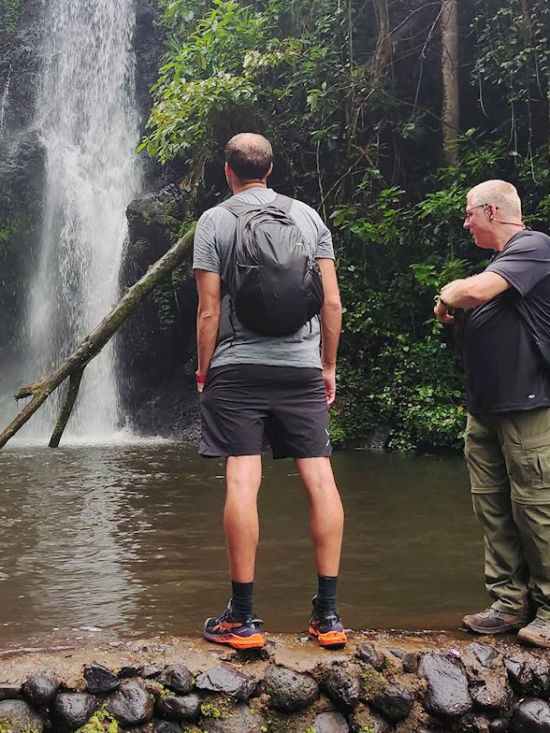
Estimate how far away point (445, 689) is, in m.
3.043
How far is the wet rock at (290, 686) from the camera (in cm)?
296.1
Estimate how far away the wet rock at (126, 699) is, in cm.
291.2
